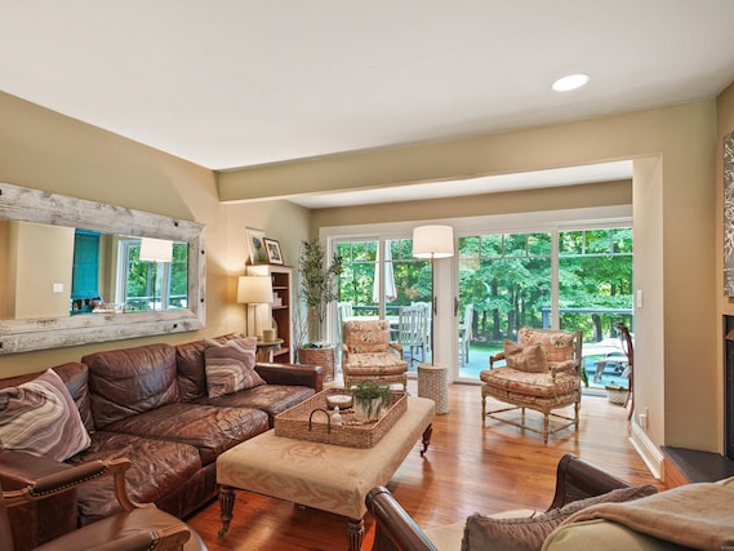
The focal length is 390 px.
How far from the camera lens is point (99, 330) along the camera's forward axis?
2.77 m

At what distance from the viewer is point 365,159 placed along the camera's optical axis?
3365 millimetres

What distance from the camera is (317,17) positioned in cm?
165

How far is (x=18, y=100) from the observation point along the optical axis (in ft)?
7.64

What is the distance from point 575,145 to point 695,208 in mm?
809

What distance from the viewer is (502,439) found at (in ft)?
10.8

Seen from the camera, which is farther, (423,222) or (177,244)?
(423,222)

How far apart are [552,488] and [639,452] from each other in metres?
1.04

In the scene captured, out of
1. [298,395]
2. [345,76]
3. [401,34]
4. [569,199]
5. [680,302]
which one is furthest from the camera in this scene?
[569,199]

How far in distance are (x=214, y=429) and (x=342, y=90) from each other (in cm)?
217

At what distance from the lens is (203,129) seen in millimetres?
2837

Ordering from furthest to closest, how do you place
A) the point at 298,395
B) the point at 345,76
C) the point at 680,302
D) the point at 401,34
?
the point at 298,395 → the point at 680,302 → the point at 345,76 → the point at 401,34

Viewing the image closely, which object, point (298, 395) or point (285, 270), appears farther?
point (285, 270)

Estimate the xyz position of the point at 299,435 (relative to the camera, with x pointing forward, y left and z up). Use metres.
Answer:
(2.10, 0.37, -0.86)

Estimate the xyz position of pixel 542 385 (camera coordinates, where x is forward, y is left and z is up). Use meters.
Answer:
(3.31, -1.46, -0.91)

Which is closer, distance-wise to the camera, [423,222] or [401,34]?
[401,34]

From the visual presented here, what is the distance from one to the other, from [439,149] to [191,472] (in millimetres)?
2779

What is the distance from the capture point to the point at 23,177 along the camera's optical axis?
2.37m

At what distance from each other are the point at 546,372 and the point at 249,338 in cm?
275

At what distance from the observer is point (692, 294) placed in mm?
2495

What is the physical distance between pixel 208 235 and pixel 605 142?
11.2 feet

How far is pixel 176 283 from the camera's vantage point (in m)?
3.45

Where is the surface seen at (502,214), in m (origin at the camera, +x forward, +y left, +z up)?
(4.96, -1.69, 0.76)
